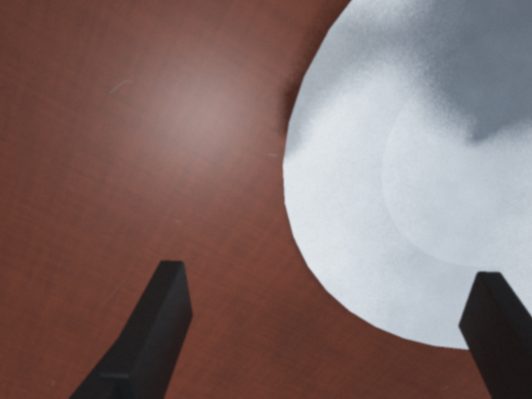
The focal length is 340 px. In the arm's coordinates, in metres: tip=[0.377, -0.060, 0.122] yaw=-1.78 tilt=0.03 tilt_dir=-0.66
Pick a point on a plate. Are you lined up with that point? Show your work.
Plate: pixel (457, 138)
Spot straight below the gripper: (315, 177)
Gap right in the picture ≈ 0.068 m
Gap up in the picture ≈ 0.017 m
Picture right, in the arm's axes = (cos(yaw), sin(yaw)) = (cos(-1.78), sin(-1.78)) = (-0.208, -0.978)
Picture up, in the arm's axes = (-sin(yaw), cos(yaw)) = (0.978, -0.208)
Move = gap right × picture right + gap up × picture up = 0.068 × (-0.208, -0.978) + 0.017 × (0.978, -0.208) = (0.002, -0.070) m
Target = tip + move = (0.377, -0.060) + (0.002, -0.070) = (0.379, -0.130) m
Length of the move = √(0.002² + (-0.070)²) = 0.070 m
Lined up (within 0.02 m)? 0.070 ≥ 0.02, so no
